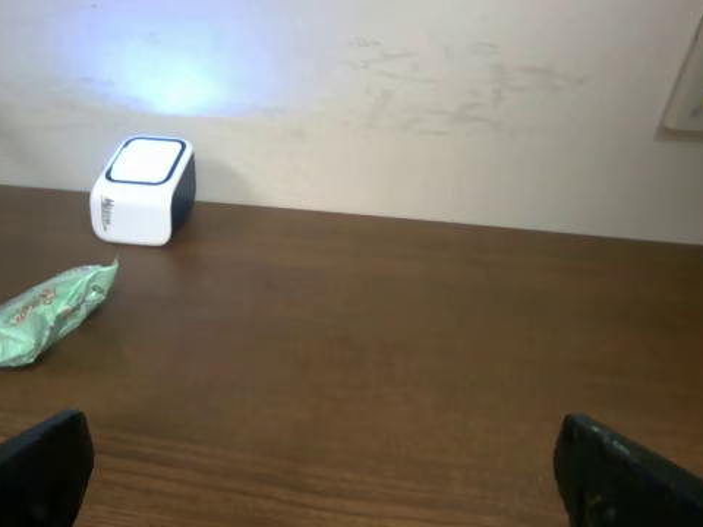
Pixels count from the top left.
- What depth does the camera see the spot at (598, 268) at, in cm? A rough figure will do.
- 55 centimeters
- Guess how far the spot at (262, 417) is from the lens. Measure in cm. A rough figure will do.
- 32 centimeters
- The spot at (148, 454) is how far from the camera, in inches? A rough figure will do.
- 11 inches
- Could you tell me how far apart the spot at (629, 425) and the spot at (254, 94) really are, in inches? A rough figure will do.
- 20 inches
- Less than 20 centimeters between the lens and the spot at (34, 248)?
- no
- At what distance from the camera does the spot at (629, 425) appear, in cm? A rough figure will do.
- 34 centimeters
